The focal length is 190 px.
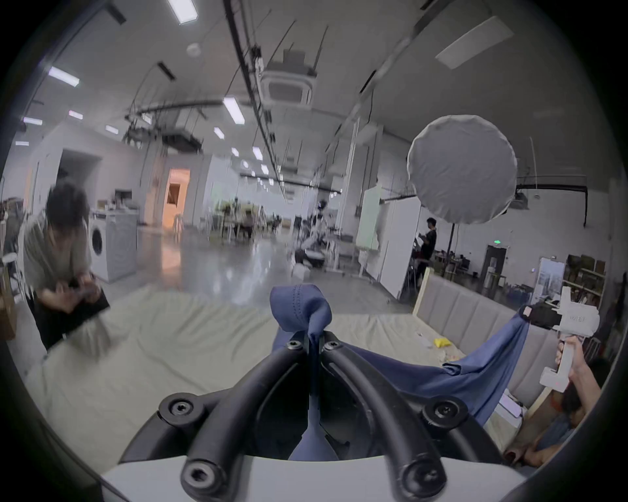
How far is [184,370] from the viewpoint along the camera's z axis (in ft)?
1.504

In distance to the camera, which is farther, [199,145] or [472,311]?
[199,145]

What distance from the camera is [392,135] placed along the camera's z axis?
6270 millimetres

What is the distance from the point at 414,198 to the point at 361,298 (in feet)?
6.201

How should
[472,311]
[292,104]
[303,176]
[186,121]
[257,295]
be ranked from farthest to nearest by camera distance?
1. [303,176]
2. [186,121]
3. [292,104]
4. [257,295]
5. [472,311]

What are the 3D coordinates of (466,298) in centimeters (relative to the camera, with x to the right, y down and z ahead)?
(89.9, 27.4, 83.9)

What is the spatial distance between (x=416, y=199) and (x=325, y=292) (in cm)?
214.1

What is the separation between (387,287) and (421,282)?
131.9 centimetres

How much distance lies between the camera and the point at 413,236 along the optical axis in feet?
8.799

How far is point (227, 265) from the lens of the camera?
3.262m

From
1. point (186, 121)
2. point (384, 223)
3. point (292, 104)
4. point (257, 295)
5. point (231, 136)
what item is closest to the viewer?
point (257, 295)

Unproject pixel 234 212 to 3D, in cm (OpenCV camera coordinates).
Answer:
(-281.9, -138.0, 611.7)

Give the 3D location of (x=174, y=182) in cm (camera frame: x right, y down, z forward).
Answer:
(-560.0, -278.1, 575.0)

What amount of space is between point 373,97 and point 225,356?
6666 mm

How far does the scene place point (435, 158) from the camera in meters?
0.991

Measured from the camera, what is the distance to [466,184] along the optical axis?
3.118ft

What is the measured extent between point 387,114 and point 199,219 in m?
7.823

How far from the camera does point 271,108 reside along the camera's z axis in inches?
227.30

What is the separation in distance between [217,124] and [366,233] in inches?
300.23

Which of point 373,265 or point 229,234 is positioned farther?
point 229,234

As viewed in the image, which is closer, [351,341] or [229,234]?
[351,341]

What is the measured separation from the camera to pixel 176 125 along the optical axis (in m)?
4.944

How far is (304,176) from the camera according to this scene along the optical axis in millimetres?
8429
